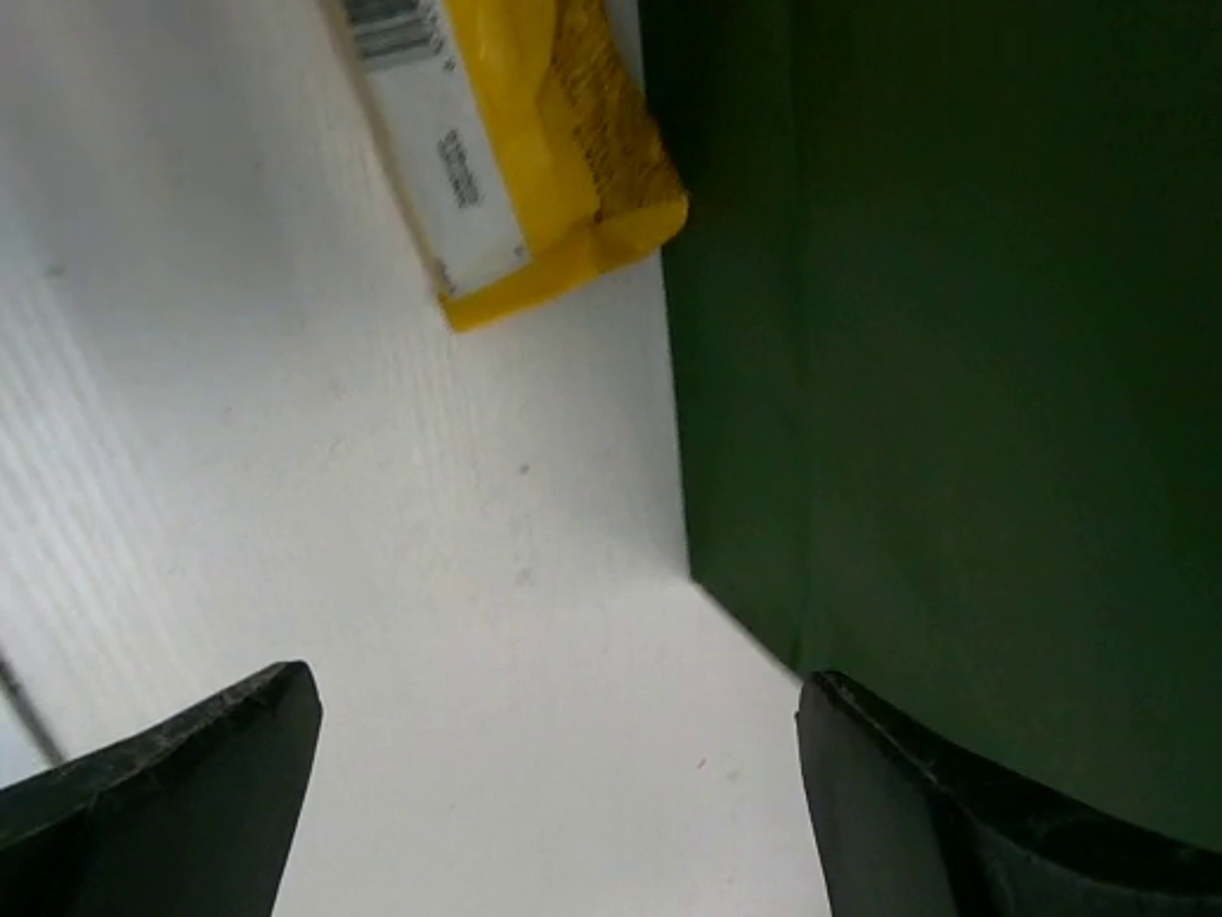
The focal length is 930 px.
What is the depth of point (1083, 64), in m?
0.118
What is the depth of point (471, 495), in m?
0.258
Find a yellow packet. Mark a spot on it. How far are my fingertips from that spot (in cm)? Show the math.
Where the fingertips would meet: pixel (549, 671), depth ~ 14.9 cm
Yellow packet: pixel (535, 178), depth ~ 19.5 cm
Ahead = object depth - fingertip depth = 19.5 - 14.9 = 4.6 cm
Right of the fingertips ~ -0.5 cm
Down from the fingertips ~ -9.9 cm
Total distance = sqrt(ahead**2 + right**2 + down**2) = sqrt(4.6**2 + (-0.5)**2 + (-9.9)**2) = 10.9 cm
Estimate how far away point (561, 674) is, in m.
0.307
